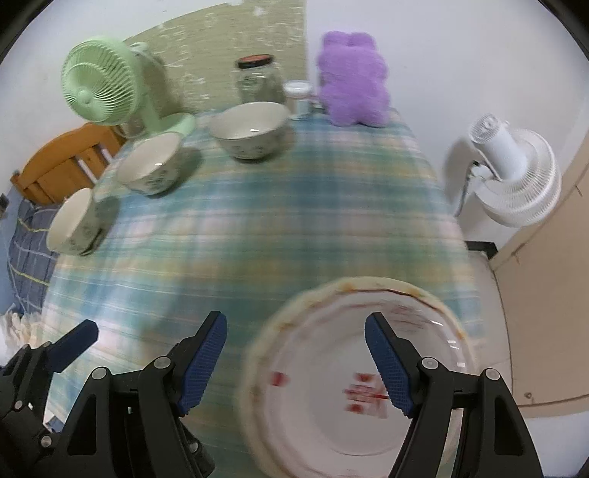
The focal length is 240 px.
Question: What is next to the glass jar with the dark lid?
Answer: A smaller container with a white lid is next to the glass jar.

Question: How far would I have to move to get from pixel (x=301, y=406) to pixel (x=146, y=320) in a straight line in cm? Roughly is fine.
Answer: 20 cm

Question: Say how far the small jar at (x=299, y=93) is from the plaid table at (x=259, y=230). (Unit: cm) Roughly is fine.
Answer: 29 cm

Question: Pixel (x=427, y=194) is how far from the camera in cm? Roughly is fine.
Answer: 31 cm

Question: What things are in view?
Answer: There are bowls, a large round plate or tray, two fans, two jars, a plush toy, a wooden chair and black gripper parts around a table.

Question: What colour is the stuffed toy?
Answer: The stuffed toy is purple.

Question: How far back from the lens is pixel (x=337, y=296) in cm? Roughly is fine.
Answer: 19 cm

